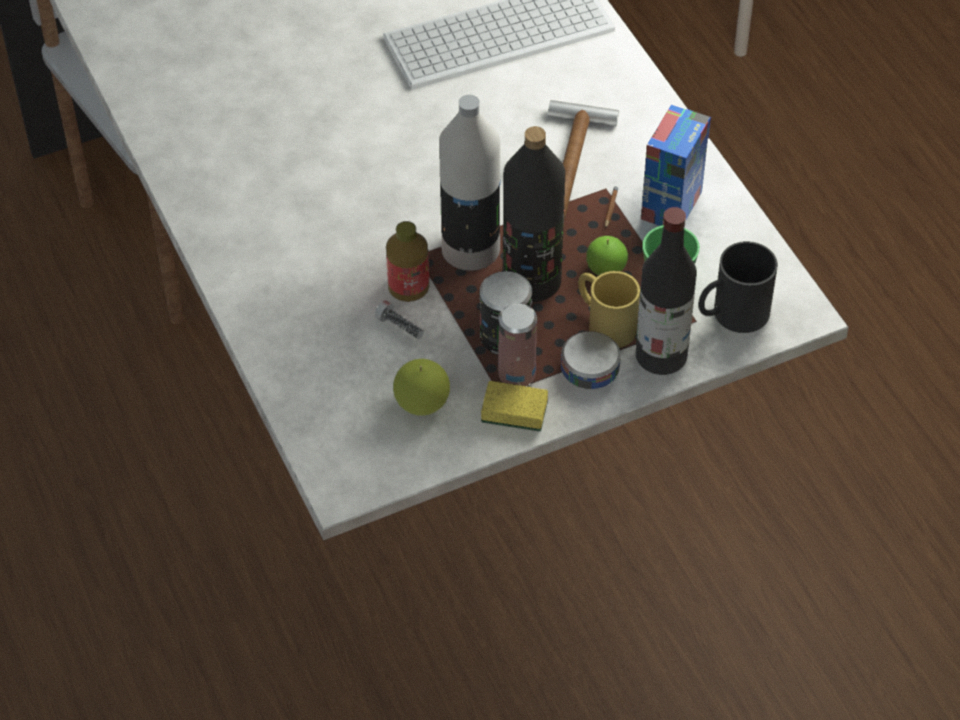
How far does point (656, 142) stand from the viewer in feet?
10.603

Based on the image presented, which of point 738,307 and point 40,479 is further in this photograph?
point 40,479

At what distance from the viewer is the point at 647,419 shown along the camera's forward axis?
425.6cm

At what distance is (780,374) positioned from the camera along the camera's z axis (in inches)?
170.17

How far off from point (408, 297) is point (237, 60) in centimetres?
58.6

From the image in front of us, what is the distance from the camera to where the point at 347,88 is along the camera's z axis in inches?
139.22

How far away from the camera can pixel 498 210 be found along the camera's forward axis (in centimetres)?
323.4

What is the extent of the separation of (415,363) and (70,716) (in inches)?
45.97

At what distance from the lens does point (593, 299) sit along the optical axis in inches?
123.92

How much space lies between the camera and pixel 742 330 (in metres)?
3.216

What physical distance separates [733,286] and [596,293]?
0.650 feet

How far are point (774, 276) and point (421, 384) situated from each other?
1.744ft

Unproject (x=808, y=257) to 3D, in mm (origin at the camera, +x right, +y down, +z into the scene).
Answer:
(673, -210, 4509)

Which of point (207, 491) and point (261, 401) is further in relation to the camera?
point (207, 491)

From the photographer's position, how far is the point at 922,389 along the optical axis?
429.8 cm

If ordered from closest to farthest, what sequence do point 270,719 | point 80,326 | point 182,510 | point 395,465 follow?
point 395,465
point 270,719
point 182,510
point 80,326

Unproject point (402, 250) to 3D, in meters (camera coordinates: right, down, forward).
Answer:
(-0.112, -0.158, 3.186)
